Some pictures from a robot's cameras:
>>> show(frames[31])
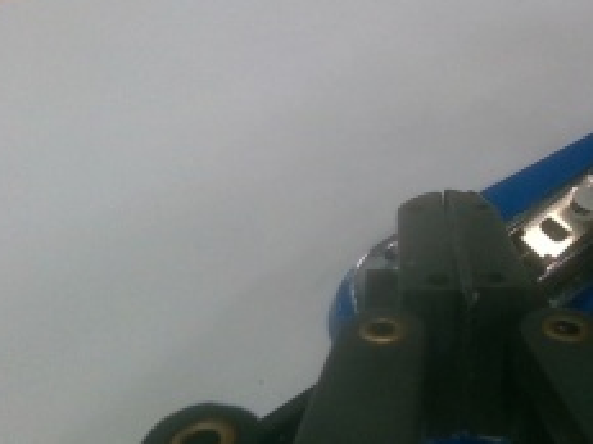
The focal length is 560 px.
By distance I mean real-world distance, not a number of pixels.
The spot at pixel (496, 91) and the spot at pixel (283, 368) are 12.7 cm apart.
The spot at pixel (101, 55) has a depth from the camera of 21.6 cm.
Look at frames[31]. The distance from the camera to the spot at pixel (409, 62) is 20.6 cm.
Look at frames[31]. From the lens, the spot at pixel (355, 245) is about 15.3 cm away.
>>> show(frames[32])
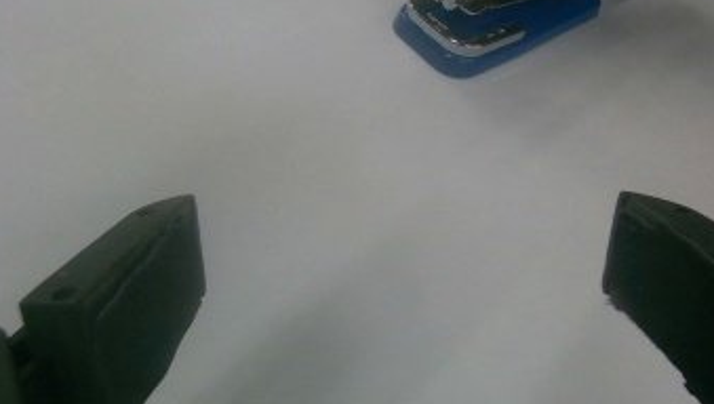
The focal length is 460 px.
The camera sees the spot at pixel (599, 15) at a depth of 28.7 cm.
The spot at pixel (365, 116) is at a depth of 20.8 cm.
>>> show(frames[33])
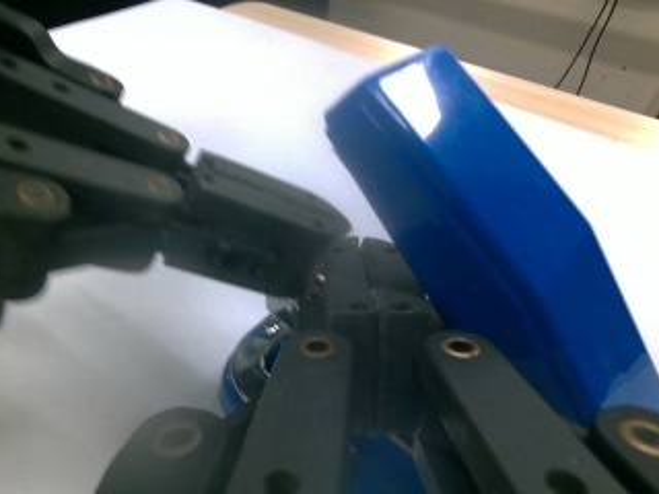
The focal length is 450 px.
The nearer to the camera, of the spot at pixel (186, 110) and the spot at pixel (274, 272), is the spot at pixel (274, 272).
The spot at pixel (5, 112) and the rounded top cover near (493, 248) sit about 9.8 cm from each other.
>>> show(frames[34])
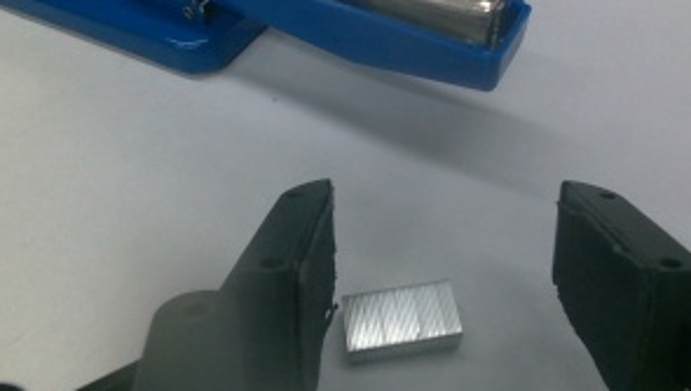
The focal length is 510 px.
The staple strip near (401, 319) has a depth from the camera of 10.8 cm.
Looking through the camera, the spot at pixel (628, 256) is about 6.6 cm away.
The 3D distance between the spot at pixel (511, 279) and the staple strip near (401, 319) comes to 3.0 cm.
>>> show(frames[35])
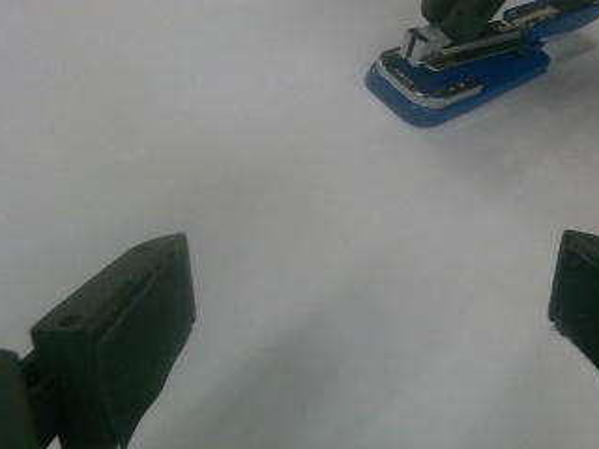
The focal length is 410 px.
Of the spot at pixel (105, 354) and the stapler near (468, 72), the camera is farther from the stapler near (468, 72).
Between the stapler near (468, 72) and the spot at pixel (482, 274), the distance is 13.3 cm.
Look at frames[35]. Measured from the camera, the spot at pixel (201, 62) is 25.0 cm away.
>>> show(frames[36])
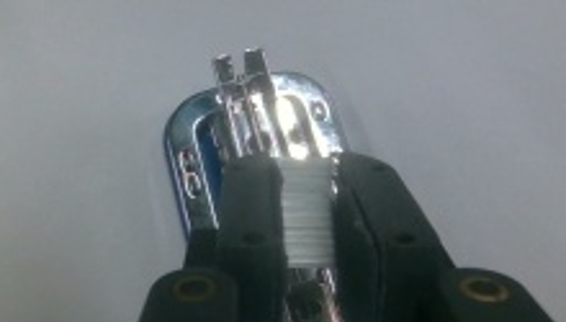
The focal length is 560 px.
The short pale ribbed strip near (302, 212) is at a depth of 9.8 cm.
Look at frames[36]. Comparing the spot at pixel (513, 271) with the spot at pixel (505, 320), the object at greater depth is the spot at pixel (513, 271).
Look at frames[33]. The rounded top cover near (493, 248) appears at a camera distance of 6.5 cm.
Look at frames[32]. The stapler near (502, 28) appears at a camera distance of 23.5 cm.
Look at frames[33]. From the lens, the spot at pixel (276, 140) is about 24.8 cm away.
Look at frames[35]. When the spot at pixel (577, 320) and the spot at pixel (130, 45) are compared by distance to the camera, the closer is the spot at pixel (577, 320).
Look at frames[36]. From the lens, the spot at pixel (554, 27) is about 20.7 cm away.
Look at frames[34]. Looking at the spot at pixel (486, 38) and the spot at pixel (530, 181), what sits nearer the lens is the spot at pixel (486, 38).
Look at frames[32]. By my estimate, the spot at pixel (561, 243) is 18.1 cm from the camera.
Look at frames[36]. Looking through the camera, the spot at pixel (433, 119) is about 19.4 cm away.
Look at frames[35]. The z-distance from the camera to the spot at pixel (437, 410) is 13.7 cm.
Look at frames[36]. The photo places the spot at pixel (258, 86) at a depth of 15.7 cm.
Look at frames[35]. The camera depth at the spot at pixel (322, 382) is 14.2 cm.
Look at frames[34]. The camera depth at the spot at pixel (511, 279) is 11.8 cm.
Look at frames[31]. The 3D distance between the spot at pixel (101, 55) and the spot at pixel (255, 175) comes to 8.7 cm.
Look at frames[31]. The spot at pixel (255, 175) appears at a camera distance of 17.3 cm.
